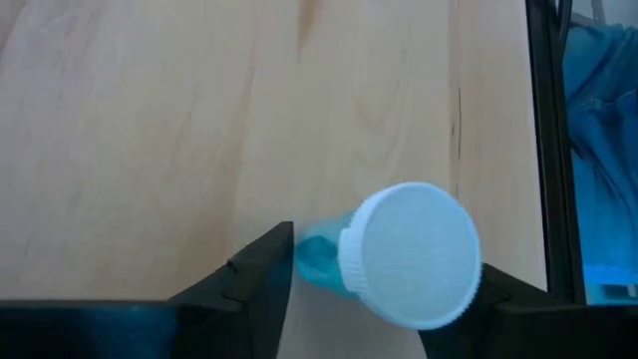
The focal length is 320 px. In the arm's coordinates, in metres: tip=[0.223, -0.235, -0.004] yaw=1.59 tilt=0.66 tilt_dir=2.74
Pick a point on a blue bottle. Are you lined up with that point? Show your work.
Blue bottle: pixel (409, 253)
Spot straight below the gripper: (351, 238)
Gap right in the image ≈ -0.008 m (measured parallel to the ground, though from here the point appears right of the landing spot)
Gap up in the image ≈ -0.006 m
Image right, in the arm's axes = (cos(yaw), sin(yaw)) = (cos(1.59), sin(1.59)) = (-0.019, 1.000)
Image up, in the arm's axes = (-sin(yaw), cos(yaw)) = (-1.000, -0.019)
Move = gap right × image right + gap up × image up = -0.008 × (-0.019, 1.000) + (-0.006) × (-1.000, -0.019) = (0.006, -0.008) m
Goal = tip + move = (0.223, -0.235) + (0.006, -0.008) = (0.229, -0.243) m
Distance to move = √(0.006² + (-0.008)²) = 0.010 m
Lined up (within 0.02 m)? 0.010 < 0.02, so yes
